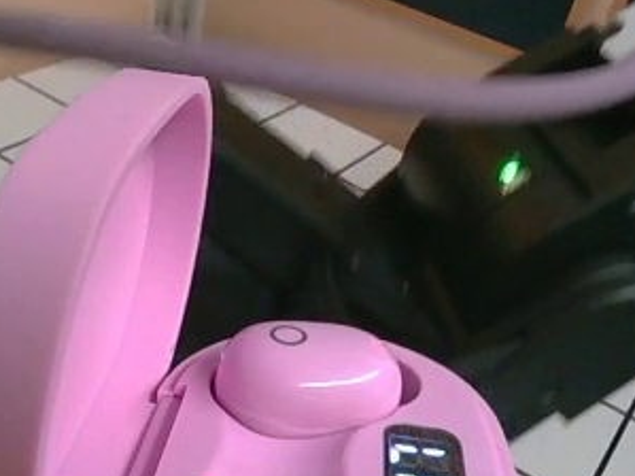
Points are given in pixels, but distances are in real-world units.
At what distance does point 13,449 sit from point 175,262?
51 millimetres

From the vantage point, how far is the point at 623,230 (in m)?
0.19

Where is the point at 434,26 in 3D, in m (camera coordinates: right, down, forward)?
(0.110, -0.200, 0.810)

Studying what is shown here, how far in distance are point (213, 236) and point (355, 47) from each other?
0.71 metres

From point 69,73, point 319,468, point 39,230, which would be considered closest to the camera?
point 39,230

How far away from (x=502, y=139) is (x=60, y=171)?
0.551 ft

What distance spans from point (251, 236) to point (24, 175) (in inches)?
4.91

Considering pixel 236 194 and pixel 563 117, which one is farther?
pixel 563 117

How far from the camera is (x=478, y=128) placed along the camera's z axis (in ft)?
0.72

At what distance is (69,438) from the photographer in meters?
0.07

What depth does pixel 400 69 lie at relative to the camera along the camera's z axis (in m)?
0.84

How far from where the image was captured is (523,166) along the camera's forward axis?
0.21 meters

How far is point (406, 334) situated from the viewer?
19.7 cm

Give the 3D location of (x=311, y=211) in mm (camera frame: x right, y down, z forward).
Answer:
(-2, -6, 186)

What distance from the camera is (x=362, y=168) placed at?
763 mm

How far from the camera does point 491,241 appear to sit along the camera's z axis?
19.8 cm

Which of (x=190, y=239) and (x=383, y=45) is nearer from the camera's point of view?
(x=190, y=239)

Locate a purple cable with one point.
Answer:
(249, 73)
